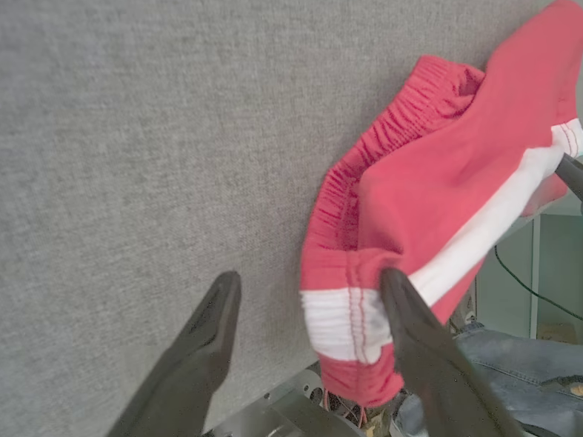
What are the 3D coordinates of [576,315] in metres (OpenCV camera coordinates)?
(0.719, 0.243, 0.846)

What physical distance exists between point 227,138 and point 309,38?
0.053 metres

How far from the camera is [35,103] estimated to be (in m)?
0.097

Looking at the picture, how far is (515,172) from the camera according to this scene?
172 mm

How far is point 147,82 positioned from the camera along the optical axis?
113mm

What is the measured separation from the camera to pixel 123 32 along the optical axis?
0.107 m

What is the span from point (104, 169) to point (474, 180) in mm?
145

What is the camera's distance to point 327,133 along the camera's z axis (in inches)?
6.27

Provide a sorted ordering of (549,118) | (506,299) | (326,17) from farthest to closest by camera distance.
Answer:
(506,299) → (549,118) → (326,17)

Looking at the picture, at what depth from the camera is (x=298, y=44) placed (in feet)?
0.471

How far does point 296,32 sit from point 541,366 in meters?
0.787

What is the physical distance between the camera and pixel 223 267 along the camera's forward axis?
140mm

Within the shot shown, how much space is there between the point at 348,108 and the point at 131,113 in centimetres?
9.1

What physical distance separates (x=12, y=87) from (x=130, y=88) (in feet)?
0.094

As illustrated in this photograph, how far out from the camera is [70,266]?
0.108m

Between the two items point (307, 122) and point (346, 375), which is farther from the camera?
point (307, 122)

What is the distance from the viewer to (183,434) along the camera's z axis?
2.41 inches

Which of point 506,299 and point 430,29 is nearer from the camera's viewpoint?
point 430,29

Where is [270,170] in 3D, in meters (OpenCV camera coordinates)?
(-0.008, -0.018, 0.144)

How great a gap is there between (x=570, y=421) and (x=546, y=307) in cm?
41.2

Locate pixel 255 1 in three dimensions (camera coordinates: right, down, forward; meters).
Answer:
(-0.012, -0.075, 0.130)

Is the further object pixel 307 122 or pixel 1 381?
pixel 307 122

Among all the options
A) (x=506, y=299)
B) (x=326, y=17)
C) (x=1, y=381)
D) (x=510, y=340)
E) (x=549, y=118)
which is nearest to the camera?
(x=1, y=381)
